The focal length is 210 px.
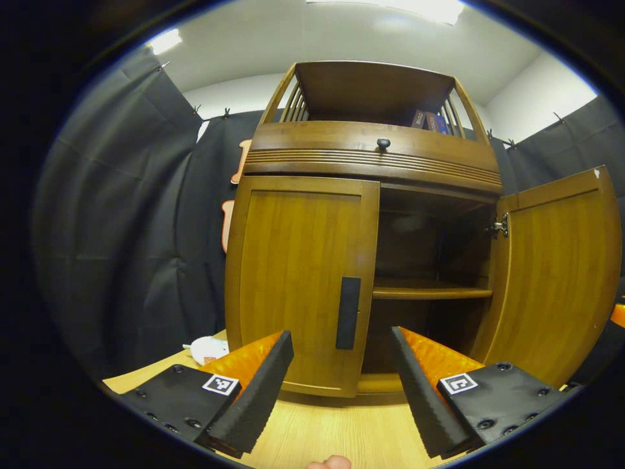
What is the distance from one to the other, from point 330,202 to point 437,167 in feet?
0.72

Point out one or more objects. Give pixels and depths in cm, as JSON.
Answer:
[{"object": "black bar handle", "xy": [348, 312], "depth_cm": 30.9}]

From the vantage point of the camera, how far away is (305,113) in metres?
0.79

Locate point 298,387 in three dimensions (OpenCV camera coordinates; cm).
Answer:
(-4.4, 35.6, 31.9)

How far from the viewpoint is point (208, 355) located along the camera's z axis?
43.5 cm

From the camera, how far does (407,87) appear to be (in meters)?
0.54

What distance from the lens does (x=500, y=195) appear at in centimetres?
29.3

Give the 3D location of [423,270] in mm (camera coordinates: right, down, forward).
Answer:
(362, 136, 606)

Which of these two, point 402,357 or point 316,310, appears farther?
point 316,310

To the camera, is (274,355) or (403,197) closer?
(274,355)

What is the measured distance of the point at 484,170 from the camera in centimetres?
30.4

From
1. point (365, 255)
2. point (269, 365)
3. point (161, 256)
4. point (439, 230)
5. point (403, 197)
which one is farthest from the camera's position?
point (161, 256)

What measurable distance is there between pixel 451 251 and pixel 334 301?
41.9 centimetres

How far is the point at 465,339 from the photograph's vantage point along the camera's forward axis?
342 mm

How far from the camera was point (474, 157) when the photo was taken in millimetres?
311

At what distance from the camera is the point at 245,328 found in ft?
1.11

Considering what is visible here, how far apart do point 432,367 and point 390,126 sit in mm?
452

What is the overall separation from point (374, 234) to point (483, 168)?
0.30 metres
